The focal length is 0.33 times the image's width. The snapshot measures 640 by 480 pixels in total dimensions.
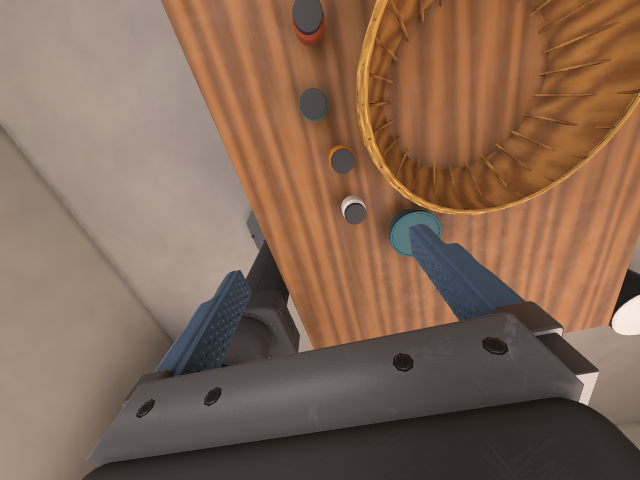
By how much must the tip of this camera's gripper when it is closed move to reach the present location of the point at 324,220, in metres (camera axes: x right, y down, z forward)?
(0.009, -0.065, 0.449)

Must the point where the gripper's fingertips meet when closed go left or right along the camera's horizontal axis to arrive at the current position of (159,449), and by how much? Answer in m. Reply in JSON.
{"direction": "left", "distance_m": 0.040}

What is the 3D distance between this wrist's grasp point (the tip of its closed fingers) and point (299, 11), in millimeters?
446

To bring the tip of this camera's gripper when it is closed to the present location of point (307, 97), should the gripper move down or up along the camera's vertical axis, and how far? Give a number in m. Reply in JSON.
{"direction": "up", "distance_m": 0.276}

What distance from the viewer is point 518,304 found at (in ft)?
0.240

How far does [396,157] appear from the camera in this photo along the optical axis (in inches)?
20.06

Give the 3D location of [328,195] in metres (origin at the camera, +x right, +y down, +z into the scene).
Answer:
(0.021, -0.109, 0.574)

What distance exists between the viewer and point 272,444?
0.049 m

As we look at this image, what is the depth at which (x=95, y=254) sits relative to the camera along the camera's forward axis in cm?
146.9

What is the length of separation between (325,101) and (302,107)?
0.144ft

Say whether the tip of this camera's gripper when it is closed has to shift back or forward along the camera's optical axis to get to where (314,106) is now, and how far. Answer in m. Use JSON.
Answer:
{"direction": "forward", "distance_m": 0.283}

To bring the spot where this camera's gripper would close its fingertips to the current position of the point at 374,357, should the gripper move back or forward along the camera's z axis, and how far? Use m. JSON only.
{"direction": "back", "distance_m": 0.095}

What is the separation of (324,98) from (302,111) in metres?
0.046

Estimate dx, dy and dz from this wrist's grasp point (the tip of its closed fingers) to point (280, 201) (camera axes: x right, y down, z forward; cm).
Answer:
(-10.1, -11.0, 42.8)

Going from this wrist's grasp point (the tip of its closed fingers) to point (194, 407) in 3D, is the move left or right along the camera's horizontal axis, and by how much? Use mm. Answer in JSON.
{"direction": "left", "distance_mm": 36}

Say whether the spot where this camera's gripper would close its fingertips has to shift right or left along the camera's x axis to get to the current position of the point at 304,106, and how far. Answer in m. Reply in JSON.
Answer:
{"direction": "left", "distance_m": 0.032}

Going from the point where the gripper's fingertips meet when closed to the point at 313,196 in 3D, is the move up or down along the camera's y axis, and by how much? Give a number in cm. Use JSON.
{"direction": "up", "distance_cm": 12.1}

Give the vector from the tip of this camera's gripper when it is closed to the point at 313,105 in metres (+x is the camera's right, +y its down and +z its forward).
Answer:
(-0.015, -0.265, 0.282)

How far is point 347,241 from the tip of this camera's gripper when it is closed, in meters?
0.481

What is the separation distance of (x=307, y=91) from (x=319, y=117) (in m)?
0.052
